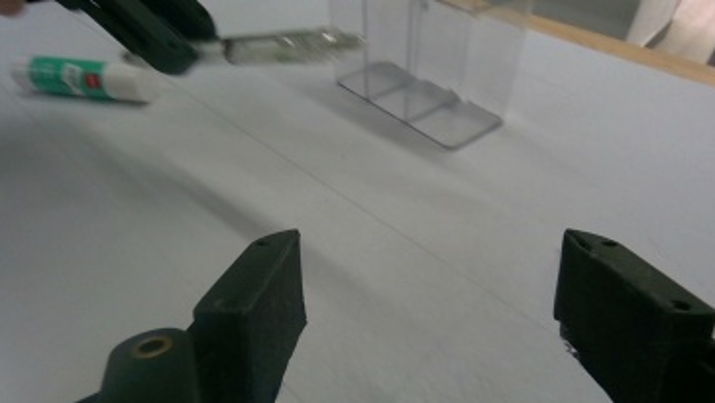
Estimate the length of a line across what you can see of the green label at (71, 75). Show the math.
Physical size: about 2.3 cm
Opposite edges: (69, 93), (73, 59)
Size in pixels = sqrt((73 - 69)^2 + (93 - 59)^2) = 34 px
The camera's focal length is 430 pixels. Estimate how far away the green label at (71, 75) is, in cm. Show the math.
Distance = focal length * physical size / size in pixels = 430 * 2.3 / 34 = 29.1 cm
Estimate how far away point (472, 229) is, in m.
0.226
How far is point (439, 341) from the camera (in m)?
0.180
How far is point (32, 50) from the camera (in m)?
0.358
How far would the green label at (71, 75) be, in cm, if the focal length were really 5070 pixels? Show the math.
Distance = focal length * physical size / size in pixels = 5070 * 2.3 / 34 = 343.0 cm
